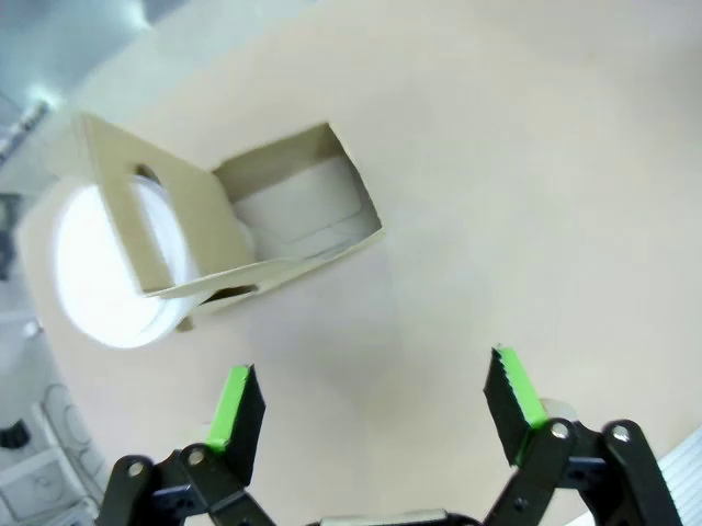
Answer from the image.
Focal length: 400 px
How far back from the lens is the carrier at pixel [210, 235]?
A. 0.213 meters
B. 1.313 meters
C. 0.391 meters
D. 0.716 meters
A. 0.213 meters
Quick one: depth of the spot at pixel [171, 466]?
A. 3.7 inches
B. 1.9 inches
A. 3.7 inches
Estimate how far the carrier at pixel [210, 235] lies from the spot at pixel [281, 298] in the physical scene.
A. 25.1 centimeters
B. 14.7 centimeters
B. 14.7 centimeters
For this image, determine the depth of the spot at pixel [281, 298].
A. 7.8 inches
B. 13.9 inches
B. 13.9 inches
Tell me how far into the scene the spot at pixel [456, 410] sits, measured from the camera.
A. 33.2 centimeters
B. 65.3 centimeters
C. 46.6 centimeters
A. 33.2 centimeters
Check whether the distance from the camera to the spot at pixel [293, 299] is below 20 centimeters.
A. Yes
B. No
B. No
